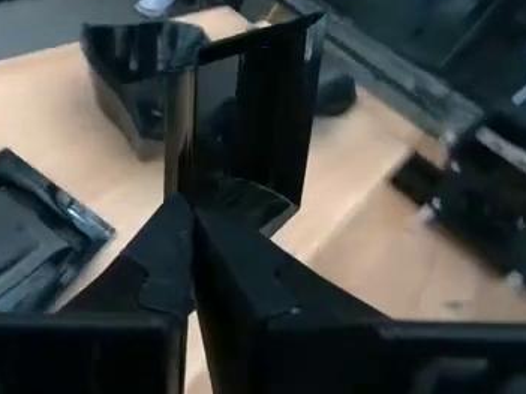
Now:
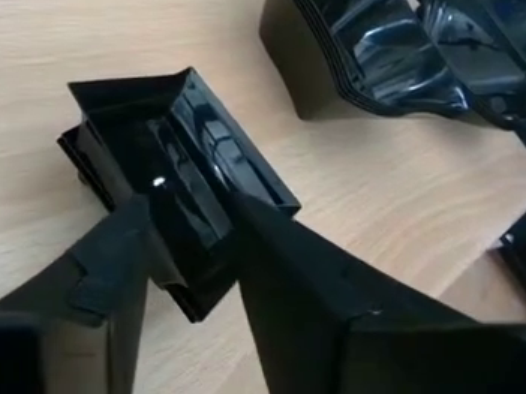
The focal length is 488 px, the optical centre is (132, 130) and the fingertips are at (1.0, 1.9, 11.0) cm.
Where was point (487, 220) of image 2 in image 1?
[347, 194]
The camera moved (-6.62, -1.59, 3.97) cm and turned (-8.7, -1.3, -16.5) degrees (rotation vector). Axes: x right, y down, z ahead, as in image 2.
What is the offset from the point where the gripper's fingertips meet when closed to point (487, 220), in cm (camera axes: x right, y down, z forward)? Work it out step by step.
In image 1: (347, 194)
Lens distortion: small
With the camera's turn undone = (347, 194) rotated by (8.7, 1.3, 16.5) degrees = (340, 180)
Parallax in x = 340 - 487 = -147 px
Pixels from centre = 340 - 132 = 208 px
Depth = (focal length * move right - pixels from centre * move ahead) / parallax = (488 * (-6.62) - 208 * 3.97) / (-147) = (-3230.56 - 825.76) / (-147) = -4056.32 / (-147) = 27.6 cm
Right of the camera ≈ 20.4 cm
Down from the camera ≈ 5.2 cm
Offset = (right, down, depth) - fingertips = (20.4, 5.2, 27.6) - (1.0, 1.9, 11.0) = (19.4, 3.3, 16.6) cm
Between the fingers? no
